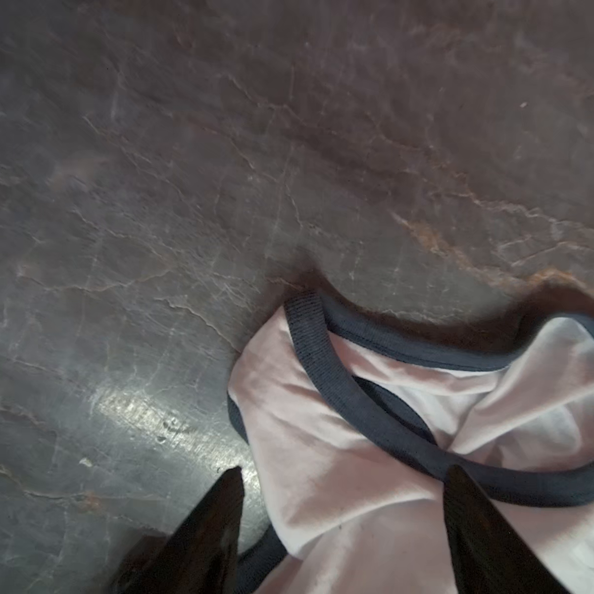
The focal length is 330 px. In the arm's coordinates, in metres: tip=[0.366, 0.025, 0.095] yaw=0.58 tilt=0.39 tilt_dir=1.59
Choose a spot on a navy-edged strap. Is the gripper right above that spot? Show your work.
Navy-edged strap: at (315, 314)
Spot straight below the gripper: (311, 393)
Error right in the image ≈ 0.003 m
Error up in the image ≈ 0.035 m
Image right, in the arm's axes = (cos(yaw), sin(yaw)) = (cos(0.58), sin(0.58)) = (0.836, 0.548)
Image up, in the arm's axes = (-sin(yaw), cos(yaw)) = (-0.548, 0.836)
Move = error right × image right + error up × image up = 0.003 × (0.836, 0.548) + 0.035 × (-0.548, 0.836) = (-0.017, 0.031) m
New position = tip + move = (0.366, 0.025) + (-0.017, 0.031) = (0.349, 0.056) m
Length of the move = √((-0.017)² + 0.031²) = 0.035 m
Lined up (within 0.02 m)? 0.035 ≥ 0.02, so no
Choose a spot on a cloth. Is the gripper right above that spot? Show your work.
Cloth: at (586, 425)
Spot straight below the gripper: (311, 393)
Error right in the image ≈ 0.174 m
Error up in the image ≈ -0.041 m
Image right, in the arm's axes = (cos(yaw), sin(yaw)) = (cos(0.58), sin(0.58)) = (0.836, 0.548)
Image up, in the arm's axes = (-sin(yaw), cos(yaw)) = (-0.548, 0.836)
Move = error right × image right + error up × image up = 0.174 × (0.836, 0.548) + (-0.041) × (-0.548, 0.836) = (0.168, 0.061) m
New position = tip + move = (0.366, 0.025) + (0.168, 0.061) = (0.534, 0.086) m
Length of the move = √(0.168² + 0.061²) = 0.179 m
Lined up (within 0.02 m)? 0.179 ≥ 0.02, so no
